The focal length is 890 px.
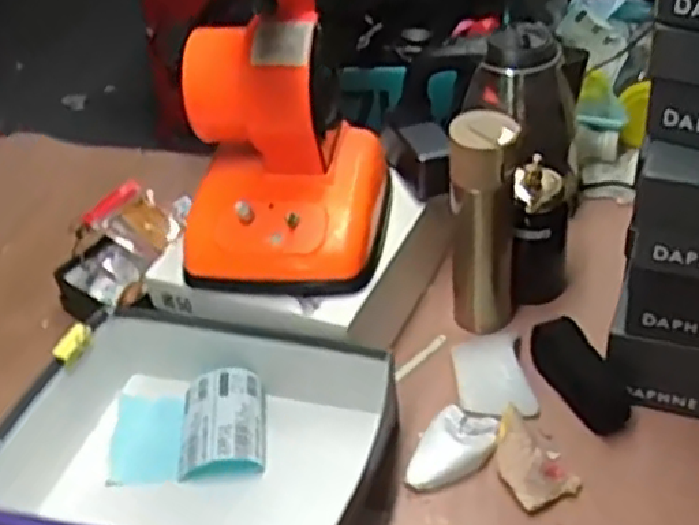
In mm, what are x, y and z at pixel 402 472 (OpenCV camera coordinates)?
(49, 195, 812)

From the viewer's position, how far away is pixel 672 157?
0.678 meters

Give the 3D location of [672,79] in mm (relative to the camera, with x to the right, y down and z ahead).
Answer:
(241, -137, 652)

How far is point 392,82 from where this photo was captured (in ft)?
3.576

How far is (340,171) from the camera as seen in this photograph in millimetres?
883

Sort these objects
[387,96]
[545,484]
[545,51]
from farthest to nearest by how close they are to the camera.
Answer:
[387,96] > [545,51] > [545,484]

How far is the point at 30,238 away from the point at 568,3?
31.52 inches

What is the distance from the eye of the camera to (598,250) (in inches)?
39.76

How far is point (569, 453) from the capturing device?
2.621 feet

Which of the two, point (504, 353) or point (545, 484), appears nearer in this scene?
point (545, 484)

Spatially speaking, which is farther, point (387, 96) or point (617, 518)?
point (387, 96)

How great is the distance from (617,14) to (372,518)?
89.7 centimetres

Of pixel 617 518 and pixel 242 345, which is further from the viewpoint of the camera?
pixel 242 345

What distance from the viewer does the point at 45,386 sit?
0.844m

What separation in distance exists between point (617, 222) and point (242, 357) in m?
0.489

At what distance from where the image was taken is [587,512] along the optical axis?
75.3cm

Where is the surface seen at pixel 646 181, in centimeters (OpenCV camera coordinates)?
(22.9, -6.3, 67.0)

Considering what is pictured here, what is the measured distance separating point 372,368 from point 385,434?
0.214 feet

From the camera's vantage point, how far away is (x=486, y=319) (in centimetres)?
93.3

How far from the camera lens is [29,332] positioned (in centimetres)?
99.6

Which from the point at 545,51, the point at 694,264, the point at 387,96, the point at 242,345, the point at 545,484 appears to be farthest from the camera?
the point at 387,96

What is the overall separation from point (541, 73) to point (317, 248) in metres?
0.336

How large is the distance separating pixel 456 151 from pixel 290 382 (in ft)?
0.912
